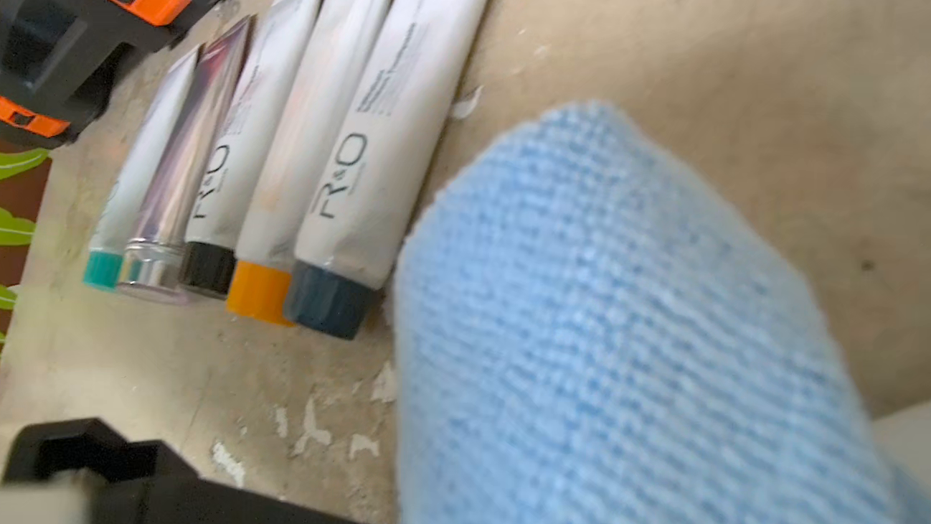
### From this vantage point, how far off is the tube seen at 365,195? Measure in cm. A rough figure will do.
Approximately 16 cm.

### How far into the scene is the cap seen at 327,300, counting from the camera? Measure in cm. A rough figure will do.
Depth: 16 cm.

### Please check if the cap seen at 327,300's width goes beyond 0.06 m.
nope

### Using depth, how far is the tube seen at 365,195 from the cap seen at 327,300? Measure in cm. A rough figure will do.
About 3 cm apart.

